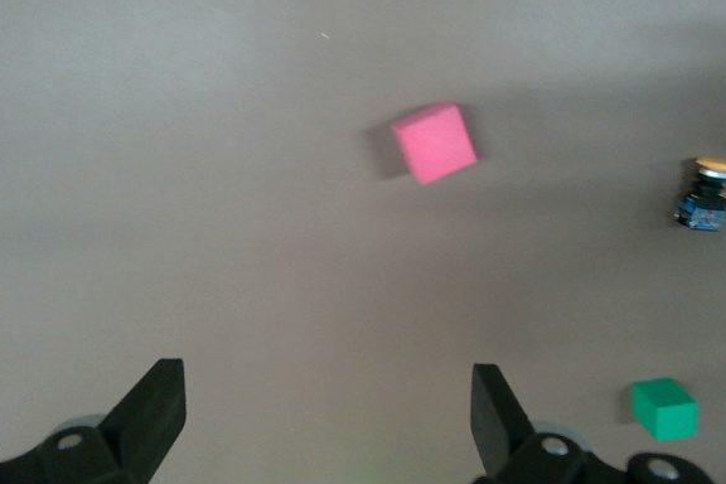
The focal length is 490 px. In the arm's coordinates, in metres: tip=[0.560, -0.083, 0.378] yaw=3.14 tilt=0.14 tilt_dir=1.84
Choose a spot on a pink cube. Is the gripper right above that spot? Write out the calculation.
Pink cube: pixel (432, 136)
Going straight down, the gripper lands at: (335, 184)
Error right in the image ≈ 0.095 m
Error up in the image ≈ 0.054 m
Image right, in the arm's axes = (cos(yaw), sin(yaw)) = (cos(3.14), sin(3.14)) = (-1.000, 0.002)
Image up, in the arm's axes = (-sin(yaw), cos(yaw)) = (-0.002, -1.000)
Move = error right × image right + error up × image up = 0.095 × (-1.000, 0.002) + 0.054 × (-0.002, -1.000) = (-0.095, -0.054) m
Goal = tip + move = (0.560, -0.083) + (-0.095, -0.054) = (0.465, -0.137) m
Distance to move = √((-0.095)² + (-0.054)²) = 0.109 m
Lined up (within 0.02 m)? 0.109 ≥ 0.02, so no
